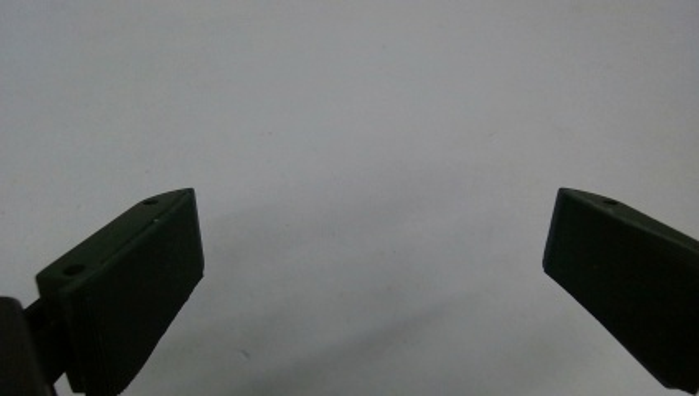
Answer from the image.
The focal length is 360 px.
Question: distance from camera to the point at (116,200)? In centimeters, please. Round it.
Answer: 14 centimeters

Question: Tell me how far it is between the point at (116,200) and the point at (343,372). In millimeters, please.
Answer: 108 millimeters

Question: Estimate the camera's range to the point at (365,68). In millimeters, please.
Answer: 192 millimeters

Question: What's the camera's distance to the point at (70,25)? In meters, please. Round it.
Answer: 0.18 meters

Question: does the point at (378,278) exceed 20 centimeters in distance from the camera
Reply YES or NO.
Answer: NO

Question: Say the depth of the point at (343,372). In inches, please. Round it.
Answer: 5 inches

